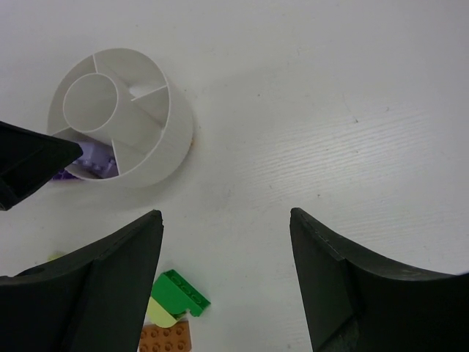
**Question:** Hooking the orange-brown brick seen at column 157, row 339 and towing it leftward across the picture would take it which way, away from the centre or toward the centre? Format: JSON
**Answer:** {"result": "away from the centre"}

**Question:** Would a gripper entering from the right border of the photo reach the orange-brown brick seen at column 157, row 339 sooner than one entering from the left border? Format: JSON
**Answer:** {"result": "no"}

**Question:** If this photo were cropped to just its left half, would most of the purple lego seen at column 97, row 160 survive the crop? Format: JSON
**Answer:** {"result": "yes"}

